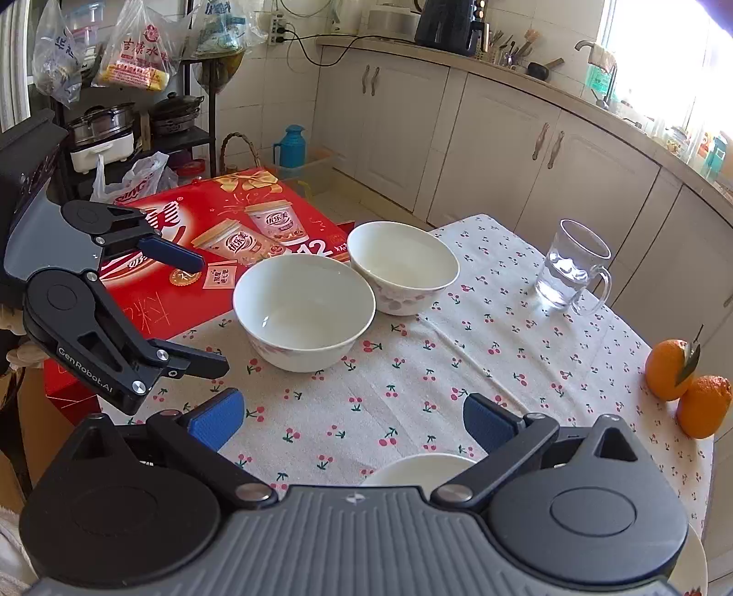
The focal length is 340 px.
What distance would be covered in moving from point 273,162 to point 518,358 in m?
1.57

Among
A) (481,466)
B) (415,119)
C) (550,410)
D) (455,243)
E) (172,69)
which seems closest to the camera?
(481,466)

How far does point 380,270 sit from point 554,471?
1.056ft

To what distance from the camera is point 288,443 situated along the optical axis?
231mm

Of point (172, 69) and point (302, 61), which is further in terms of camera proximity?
point (302, 61)

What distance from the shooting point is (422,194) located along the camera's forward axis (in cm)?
140.6

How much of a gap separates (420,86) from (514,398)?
1324mm

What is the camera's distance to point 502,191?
1121 mm

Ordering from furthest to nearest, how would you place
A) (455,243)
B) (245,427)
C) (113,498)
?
(455,243) → (245,427) → (113,498)

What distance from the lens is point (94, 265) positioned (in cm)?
15.6

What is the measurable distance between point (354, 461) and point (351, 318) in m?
0.12

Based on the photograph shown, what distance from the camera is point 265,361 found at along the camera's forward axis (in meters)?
0.28

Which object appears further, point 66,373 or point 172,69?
point 172,69

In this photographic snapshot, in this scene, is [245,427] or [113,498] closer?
[113,498]

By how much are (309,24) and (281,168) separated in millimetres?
797

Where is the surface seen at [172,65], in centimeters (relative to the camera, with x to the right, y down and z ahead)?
(-58.1, -78.7, 74.1)

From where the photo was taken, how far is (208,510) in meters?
0.05

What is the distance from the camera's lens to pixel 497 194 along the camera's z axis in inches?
44.86

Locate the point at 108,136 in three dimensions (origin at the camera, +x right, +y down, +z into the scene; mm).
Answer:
(-793, -570, 764)

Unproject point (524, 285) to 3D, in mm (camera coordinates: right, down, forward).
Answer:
(228, -40, 423)

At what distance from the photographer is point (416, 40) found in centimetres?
104.4

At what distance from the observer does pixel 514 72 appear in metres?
0.83

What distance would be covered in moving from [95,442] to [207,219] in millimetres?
462
